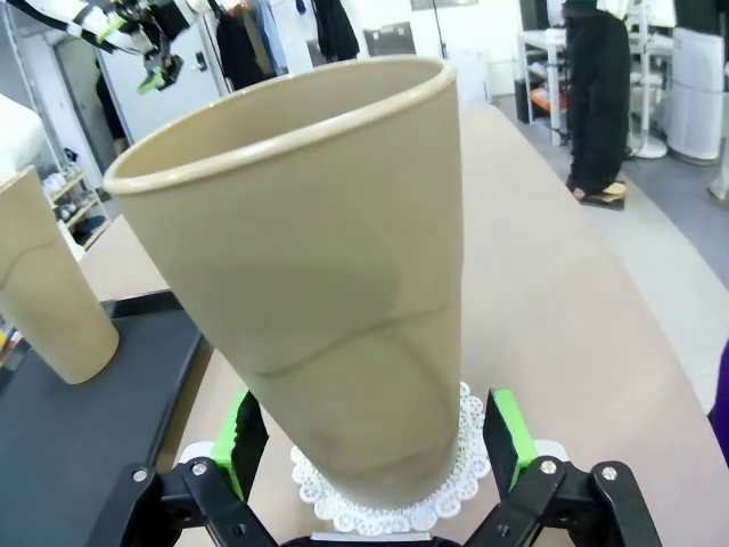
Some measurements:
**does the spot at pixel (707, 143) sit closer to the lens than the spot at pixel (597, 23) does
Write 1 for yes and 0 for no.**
0

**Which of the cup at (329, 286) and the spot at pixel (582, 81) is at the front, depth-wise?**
The cup at (329, 286).

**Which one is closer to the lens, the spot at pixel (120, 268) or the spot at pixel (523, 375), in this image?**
the spot at pixel (523, 375)

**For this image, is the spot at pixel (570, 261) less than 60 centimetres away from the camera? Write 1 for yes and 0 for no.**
1

